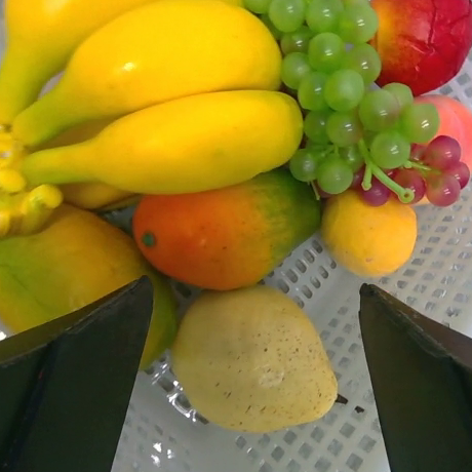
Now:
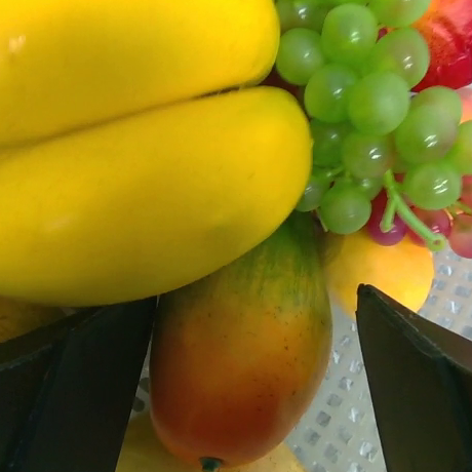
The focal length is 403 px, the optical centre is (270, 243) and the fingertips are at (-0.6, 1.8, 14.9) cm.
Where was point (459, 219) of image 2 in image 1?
[430, 179]
